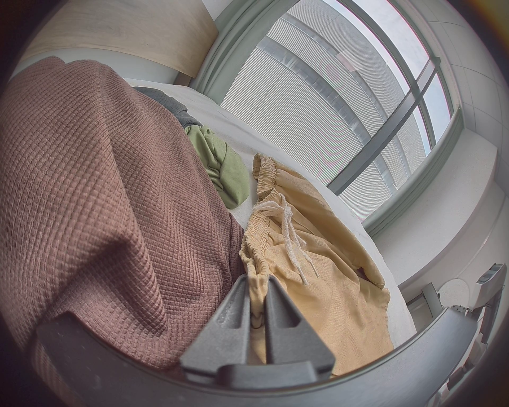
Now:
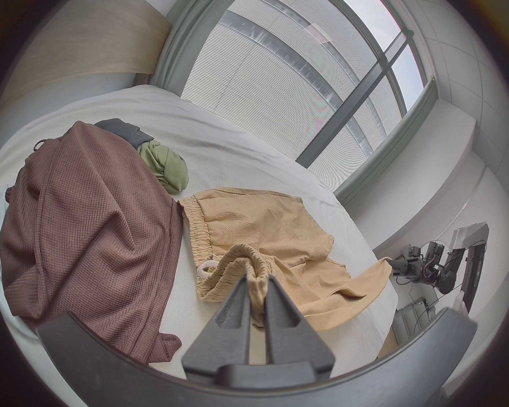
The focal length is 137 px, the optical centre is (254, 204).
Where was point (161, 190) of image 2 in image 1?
[215, 197]
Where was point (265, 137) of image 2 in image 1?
[297, 161]
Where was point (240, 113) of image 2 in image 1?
[276, 133]
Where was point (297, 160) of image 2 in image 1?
[327, 187]
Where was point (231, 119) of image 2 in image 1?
[266, 138]
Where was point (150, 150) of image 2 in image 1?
[203, 135]
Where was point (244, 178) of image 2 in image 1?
hidden
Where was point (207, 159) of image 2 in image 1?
hidden
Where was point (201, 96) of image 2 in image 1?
[240, 110]
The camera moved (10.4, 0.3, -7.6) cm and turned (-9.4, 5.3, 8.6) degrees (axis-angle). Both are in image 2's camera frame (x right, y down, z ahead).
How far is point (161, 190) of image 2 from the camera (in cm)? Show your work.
Same point in image 1: (215, 197)
Lens distortion: too large to triangulate
Estimated depth: about 20.8 cm
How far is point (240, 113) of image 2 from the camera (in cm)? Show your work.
Same point in image 1: (276, 133)
Lens distortion: too large to triangulate
Estimated depth: about 101.7 cm
